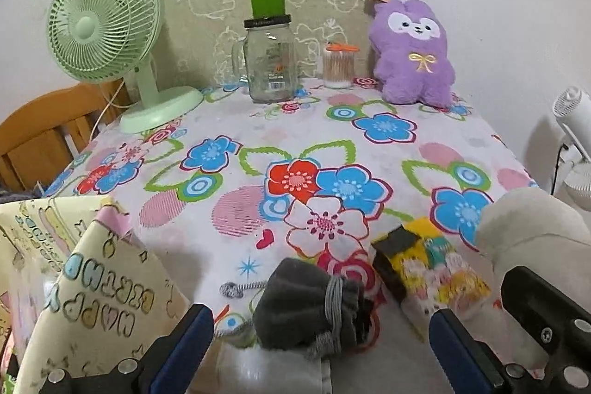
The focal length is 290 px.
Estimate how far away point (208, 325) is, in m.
0.104
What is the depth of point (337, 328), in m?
0.129
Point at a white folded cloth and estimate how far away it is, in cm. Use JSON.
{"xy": [275, 377], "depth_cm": 12.6}
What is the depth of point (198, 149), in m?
0.325
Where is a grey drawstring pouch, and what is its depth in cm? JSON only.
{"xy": [307, 313], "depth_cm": 13.5}
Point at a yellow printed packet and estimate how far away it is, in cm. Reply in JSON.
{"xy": [432, 275], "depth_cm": 15.8}
